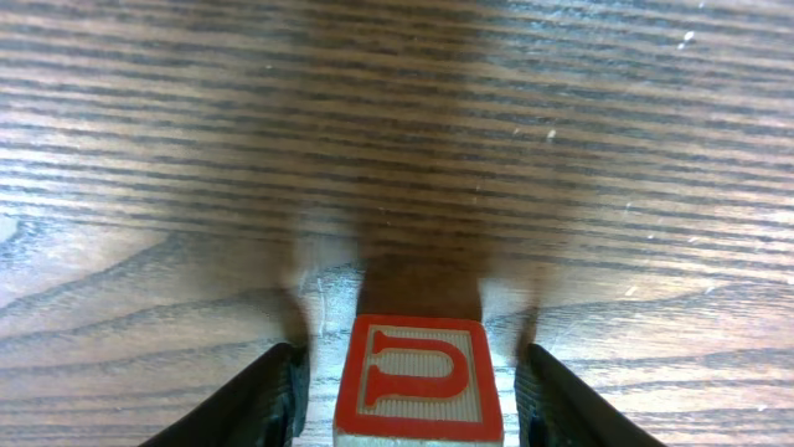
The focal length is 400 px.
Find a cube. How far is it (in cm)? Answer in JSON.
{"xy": [417, 389], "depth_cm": 7.6}
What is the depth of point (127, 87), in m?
0.07
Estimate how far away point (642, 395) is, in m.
0.10
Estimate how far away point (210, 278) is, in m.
0.09
